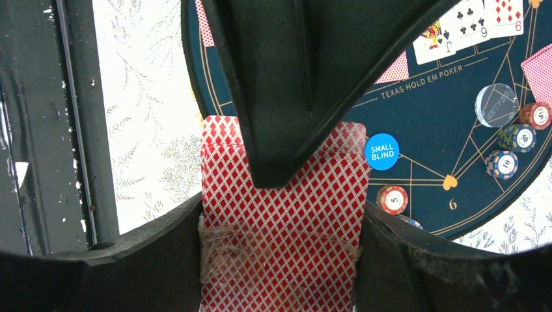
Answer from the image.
Query: How much farther forward along the approach axis is the red chip at (392, 199) than the fingertips? Round it.
Result: 12 centimeters
Query: State whether the red chip at (392, 199) appears left or right of the gripper.
Result: right
Query: how far sideways is the blue button at (381, 151) from the tool tip
Round it.
Result: right by 14 centimeters
Query: I want to know how far the blue button at (381, 151) is from the camera. Round it.
Result: 38 centimeters
